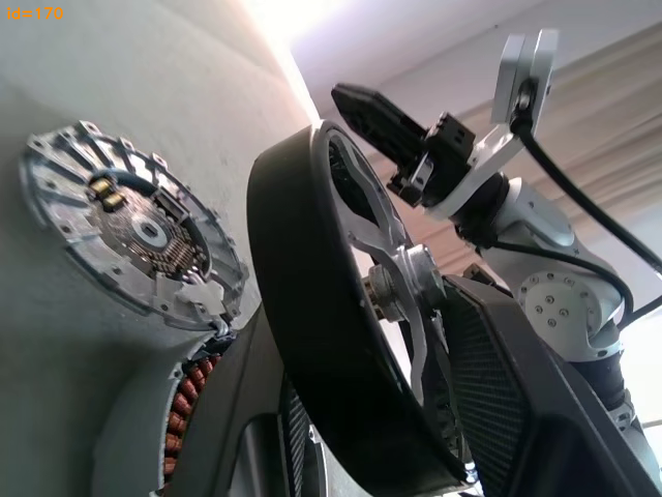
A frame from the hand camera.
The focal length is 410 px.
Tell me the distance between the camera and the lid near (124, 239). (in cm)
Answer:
about 13.7 centimetres
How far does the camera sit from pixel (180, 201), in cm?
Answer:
about 17.8 centimetres
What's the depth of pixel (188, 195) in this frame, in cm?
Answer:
about 18.4 centimetres
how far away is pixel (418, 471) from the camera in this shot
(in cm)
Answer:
about 6.7 centimetres
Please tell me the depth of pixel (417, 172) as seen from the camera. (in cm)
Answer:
about 24.7 centimetres
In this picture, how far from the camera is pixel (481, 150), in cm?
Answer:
about 24.6 centimetres
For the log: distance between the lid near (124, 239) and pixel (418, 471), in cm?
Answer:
about 11.7 centimetres
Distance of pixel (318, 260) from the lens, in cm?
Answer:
about 6.3 centimetres
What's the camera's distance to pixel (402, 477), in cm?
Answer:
about 6.8 centimetres
